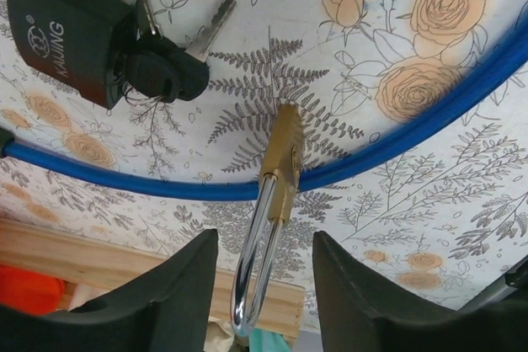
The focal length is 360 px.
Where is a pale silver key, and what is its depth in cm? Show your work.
Position in the image: (198, 49)
Opposite edges: (194, 57), (236, 3)
Size in the image = sqrt((236 - 194)**2 + (57 - 3)**2) = 68 px
Real size ~ 3.3 cm
Distance from the camera = focal length * real size / size in the image = 360 * 3.3 / 68 = 17.5 cm
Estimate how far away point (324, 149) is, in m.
0.219
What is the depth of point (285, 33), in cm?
16.3
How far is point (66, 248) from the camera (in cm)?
42.6
